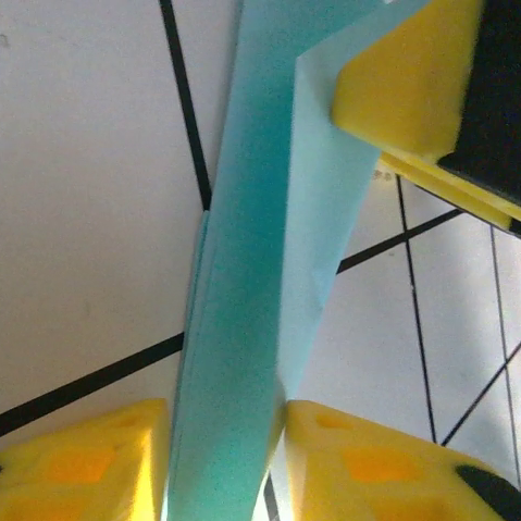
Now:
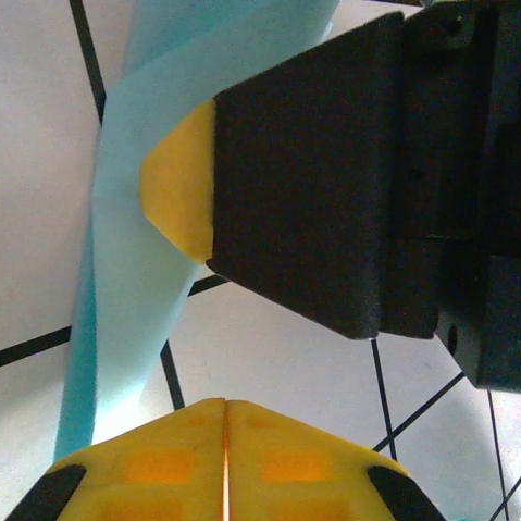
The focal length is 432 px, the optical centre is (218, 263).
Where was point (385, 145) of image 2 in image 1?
out of view
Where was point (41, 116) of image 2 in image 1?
[123, 92]
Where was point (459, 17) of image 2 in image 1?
out of view
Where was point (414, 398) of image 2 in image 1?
[454, 409]
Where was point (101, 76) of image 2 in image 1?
[184, 51]
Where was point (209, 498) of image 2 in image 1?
on the gripper
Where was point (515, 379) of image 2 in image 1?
moved
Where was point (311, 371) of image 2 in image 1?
[372, 385]
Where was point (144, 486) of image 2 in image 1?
on the gripper
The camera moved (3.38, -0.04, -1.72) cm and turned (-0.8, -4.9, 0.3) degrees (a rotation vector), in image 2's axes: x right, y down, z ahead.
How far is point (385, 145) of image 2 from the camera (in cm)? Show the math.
Same point in image 1: out of view, so can't triangulate
Depth by eye ≈ 7.4 cm
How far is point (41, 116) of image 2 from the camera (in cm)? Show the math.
Same point in image 1: (123, 92)
Lens distortion: small
With the camera's turn undone = (123, 92) rotated by (0.8, 4.9, -0.3) degrees = (160, 88)
Disparity in x = 160 - 41 = 119 px
Pixels from centre = 160 - 218 = -58 px
Depth = (focal length · move right - pixels from centre · move ahead) / disparity = (432 · 3.38 - (-58) · (-1.72)) / 119 = (1460.16 - 99.76) / 119 = 1360.4 / 119 = 11.4 cm
